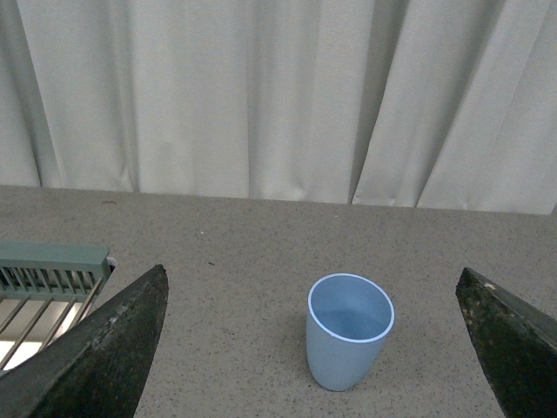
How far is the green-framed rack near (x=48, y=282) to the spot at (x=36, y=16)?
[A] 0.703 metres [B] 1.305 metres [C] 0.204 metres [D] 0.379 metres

[D]

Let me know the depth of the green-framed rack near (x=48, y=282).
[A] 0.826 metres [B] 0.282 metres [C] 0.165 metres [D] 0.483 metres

[D]

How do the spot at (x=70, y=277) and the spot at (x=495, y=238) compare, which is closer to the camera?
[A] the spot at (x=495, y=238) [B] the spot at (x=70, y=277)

[B]

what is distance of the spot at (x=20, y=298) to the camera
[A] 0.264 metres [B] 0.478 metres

[B]

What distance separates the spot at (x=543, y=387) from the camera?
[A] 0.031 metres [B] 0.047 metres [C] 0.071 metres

[C]

